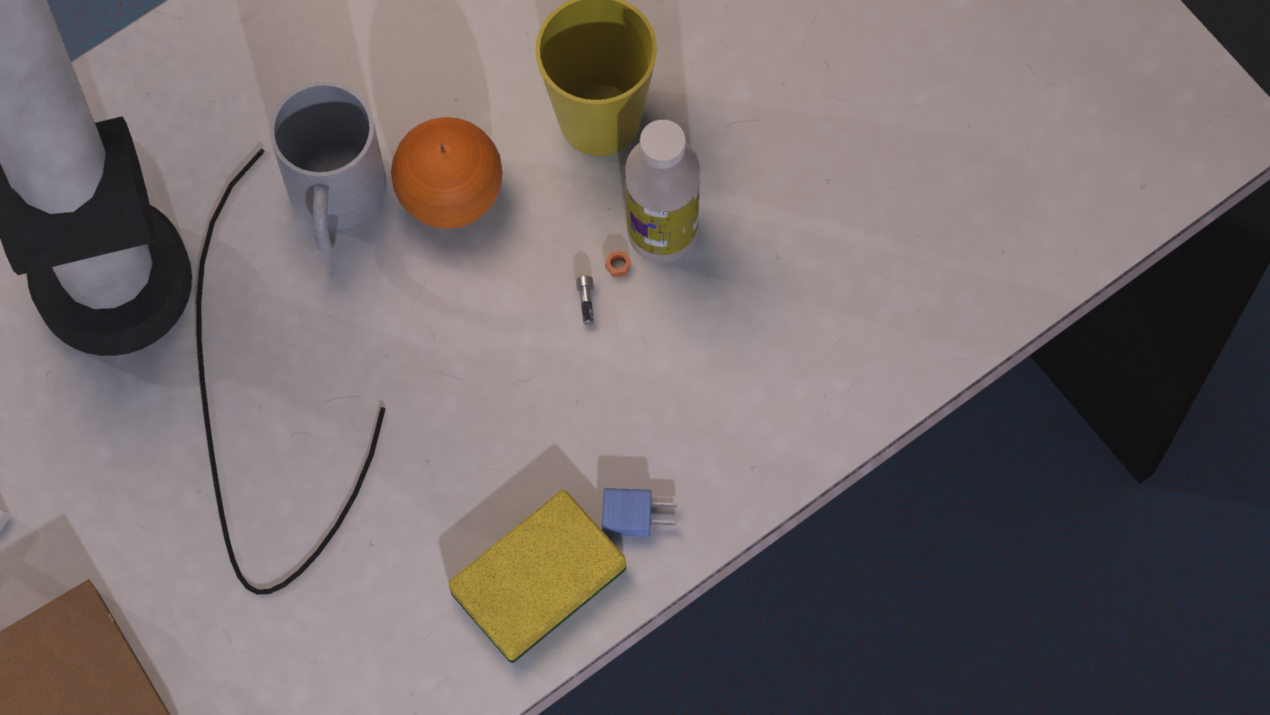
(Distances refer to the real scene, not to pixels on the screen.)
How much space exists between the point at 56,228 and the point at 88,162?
0.055 meters

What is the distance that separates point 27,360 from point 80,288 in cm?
9.1

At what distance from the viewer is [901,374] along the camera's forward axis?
1927mm

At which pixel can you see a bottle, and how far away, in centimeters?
(662,193), 185.1 centimeters

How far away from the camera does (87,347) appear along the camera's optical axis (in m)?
1.922

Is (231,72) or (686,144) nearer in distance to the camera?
(686,144)

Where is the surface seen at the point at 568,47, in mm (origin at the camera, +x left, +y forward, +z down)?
(47, 1946, -219)

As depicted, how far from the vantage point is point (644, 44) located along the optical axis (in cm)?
191.6

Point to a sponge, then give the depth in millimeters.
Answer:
[537,575], 1854 millimeters

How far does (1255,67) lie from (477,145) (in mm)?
566

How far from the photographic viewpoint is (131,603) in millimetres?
1874

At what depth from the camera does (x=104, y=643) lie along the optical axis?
6.004 feet

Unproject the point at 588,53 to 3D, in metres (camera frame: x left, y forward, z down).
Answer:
(0.033, 1.965, -0.217)

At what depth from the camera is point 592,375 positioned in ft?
6.327

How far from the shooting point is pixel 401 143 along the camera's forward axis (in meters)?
1.931

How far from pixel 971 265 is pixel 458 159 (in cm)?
37.1

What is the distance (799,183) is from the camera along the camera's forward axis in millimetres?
1978
